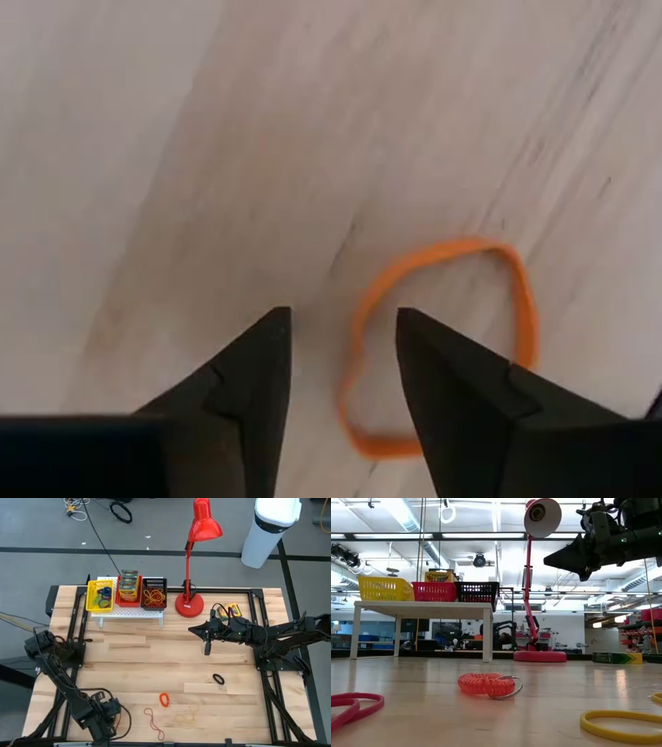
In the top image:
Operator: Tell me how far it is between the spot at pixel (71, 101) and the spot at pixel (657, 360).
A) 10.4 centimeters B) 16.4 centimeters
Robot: B
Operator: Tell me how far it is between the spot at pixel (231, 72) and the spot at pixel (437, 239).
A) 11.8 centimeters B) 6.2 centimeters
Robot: B
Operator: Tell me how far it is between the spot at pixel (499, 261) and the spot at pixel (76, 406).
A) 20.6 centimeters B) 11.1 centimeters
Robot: B
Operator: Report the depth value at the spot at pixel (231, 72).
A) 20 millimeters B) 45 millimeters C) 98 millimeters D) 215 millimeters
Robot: C
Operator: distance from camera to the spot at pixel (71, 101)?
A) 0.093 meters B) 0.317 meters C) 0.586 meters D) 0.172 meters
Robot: A
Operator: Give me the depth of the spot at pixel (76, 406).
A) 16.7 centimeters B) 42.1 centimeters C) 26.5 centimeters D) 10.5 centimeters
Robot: D
